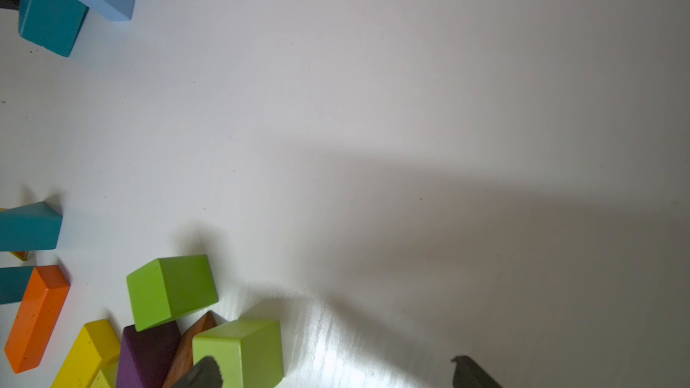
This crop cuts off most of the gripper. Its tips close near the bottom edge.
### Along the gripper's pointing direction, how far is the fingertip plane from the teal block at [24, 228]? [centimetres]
11.8

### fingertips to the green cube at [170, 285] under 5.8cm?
no

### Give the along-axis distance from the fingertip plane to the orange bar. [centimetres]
9.8

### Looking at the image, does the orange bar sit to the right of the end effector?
no

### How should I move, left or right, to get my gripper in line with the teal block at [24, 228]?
left

